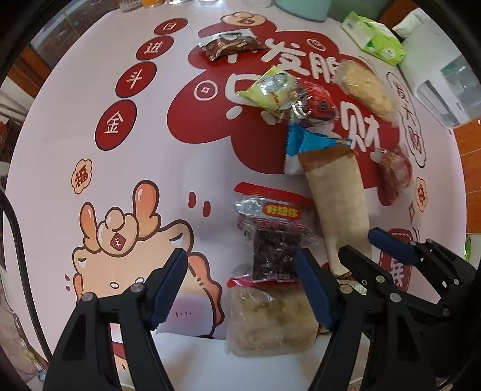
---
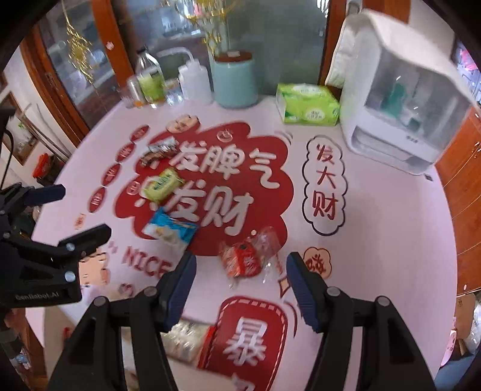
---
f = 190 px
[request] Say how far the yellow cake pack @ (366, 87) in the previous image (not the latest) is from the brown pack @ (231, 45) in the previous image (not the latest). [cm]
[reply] 18.1 cm
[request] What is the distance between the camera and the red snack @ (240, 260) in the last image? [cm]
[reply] 21.5 cm
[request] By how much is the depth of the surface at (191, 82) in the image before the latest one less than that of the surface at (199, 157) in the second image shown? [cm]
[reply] 17.0 cm
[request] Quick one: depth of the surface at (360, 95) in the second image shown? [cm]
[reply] 21.9 cm
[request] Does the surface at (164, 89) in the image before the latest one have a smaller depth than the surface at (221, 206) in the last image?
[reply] yes
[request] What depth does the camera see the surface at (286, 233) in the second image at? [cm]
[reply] 26.0 cm
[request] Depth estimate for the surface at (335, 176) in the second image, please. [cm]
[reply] 30.0 cm
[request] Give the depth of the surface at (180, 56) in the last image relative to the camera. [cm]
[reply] 38.3 cm
